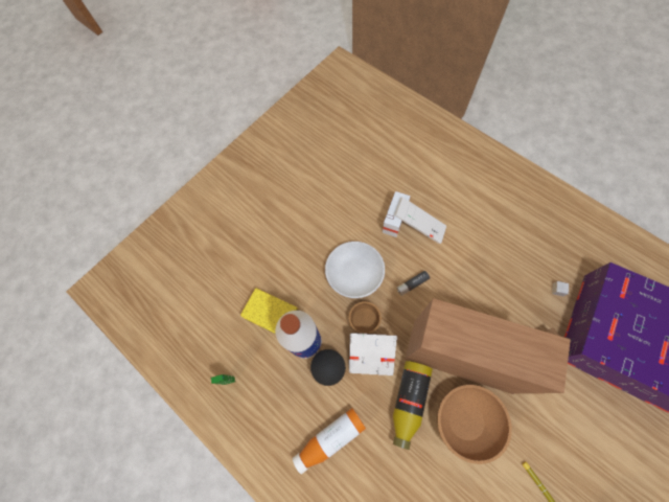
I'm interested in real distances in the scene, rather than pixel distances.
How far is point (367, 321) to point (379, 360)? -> 0.083 m
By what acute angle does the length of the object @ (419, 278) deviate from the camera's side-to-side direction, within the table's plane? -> 31°
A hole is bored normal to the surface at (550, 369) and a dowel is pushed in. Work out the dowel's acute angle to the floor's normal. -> 0°
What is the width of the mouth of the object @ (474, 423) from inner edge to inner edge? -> 0.115 m
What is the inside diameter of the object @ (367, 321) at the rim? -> 0.057 m
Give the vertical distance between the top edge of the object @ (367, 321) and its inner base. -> 0.025 m
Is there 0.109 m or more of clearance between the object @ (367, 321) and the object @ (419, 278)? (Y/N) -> N
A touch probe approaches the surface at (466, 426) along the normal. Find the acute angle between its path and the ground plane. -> 90°
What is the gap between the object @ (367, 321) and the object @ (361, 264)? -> 0.009 m
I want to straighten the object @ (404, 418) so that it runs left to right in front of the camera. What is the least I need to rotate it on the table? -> 73°
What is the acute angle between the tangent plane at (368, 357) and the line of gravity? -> 45°
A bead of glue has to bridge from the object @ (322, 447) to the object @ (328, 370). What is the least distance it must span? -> 0.051 m
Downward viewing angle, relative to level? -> 69°
